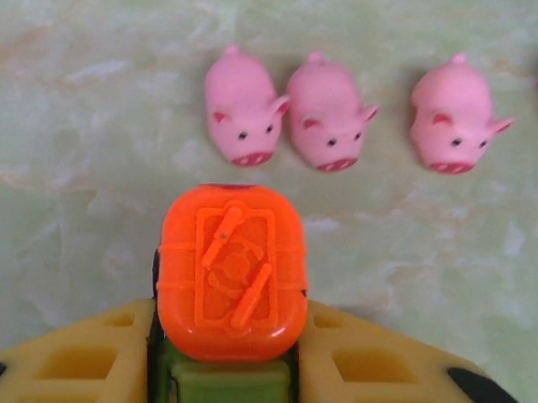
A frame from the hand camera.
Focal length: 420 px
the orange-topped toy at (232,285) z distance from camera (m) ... 0.07
